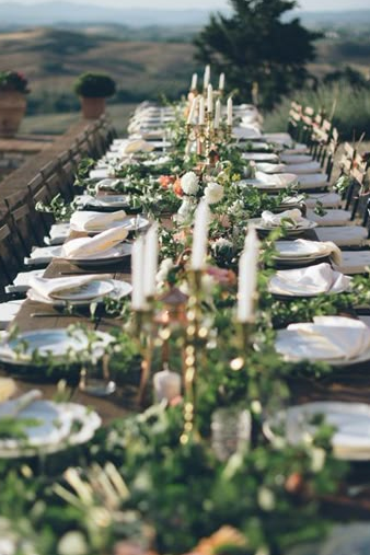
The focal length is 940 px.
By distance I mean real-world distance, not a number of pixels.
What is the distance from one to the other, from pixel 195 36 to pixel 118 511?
2107 cm

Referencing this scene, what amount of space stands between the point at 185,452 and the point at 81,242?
266cm

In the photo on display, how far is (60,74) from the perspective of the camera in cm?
3447

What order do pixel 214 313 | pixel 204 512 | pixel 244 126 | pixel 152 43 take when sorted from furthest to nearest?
pixel 152 43 → pixel 244 126 → pixel 214 313 → pixel 204 512

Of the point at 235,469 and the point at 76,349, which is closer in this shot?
the point at 235,469

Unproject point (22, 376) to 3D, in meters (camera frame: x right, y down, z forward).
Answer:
(-0.58, 0.35, 3.32)

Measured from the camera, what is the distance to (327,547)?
2.15 meters

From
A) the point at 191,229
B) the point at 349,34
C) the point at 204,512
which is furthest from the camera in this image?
the point at 349,34

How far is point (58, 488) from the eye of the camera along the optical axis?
2.35m

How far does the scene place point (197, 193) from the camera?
564 cm

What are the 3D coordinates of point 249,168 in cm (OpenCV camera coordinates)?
(47, -81, 693)

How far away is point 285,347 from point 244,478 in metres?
1.28

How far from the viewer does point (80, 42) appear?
148 ft

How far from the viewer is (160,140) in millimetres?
9943

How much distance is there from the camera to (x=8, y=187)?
9041 millimetres

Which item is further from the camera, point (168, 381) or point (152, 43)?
point (152, 43)

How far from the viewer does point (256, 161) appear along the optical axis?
320 inches

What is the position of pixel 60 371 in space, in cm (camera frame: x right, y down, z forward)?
(-44, 33, 333)

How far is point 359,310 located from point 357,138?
32.2 ft

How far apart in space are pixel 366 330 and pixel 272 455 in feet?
4.44

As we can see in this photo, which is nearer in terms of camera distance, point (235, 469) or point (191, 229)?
point (235, 469)

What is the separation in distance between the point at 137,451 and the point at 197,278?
518mm

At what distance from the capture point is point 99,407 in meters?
3.04
